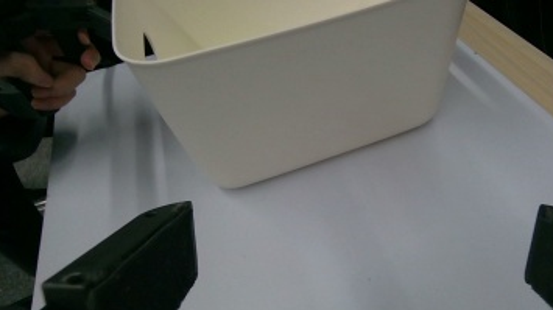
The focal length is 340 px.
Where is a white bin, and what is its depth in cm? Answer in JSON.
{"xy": [284, 81], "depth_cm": 23.6}
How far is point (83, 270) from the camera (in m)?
0.057
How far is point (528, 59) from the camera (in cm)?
43.6
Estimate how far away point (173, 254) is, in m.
0.077
